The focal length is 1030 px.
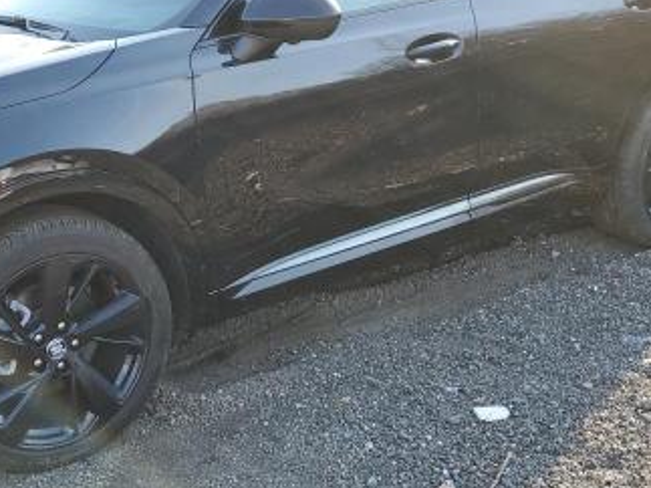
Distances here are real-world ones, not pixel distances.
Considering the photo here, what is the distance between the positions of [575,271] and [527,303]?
1.38 feet

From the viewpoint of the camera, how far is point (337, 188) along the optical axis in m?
3.49

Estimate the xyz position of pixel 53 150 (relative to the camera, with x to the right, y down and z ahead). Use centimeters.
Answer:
(-76, -26, 279)

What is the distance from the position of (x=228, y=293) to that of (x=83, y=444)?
66 cm

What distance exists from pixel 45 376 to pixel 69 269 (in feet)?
1.09

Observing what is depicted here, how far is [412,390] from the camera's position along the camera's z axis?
11.8 ft

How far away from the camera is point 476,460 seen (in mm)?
3217

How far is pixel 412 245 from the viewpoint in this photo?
3784 millimetres

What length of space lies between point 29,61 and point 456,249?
1827 mm

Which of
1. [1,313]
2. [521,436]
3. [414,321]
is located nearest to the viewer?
[1,313]

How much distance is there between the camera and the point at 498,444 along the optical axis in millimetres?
3301

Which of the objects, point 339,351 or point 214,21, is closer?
point 214,21

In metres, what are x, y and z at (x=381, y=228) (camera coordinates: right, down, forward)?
(0.20, -0.06, 3.68)

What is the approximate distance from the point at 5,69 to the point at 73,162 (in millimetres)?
364

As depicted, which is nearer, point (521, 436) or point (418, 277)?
point (521, 436)

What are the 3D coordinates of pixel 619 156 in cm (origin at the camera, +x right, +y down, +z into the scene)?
(123, -37, 447)

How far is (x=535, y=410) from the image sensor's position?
3499 mm

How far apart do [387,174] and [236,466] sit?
114 cm

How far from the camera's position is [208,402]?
350cm

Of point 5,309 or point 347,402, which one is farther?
point 347,402

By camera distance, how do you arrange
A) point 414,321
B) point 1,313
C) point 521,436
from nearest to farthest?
1. point 1,313
2. point 521,436
3. point 414,321

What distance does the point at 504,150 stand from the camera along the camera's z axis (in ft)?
13.1

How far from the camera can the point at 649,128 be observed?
14.7 ft
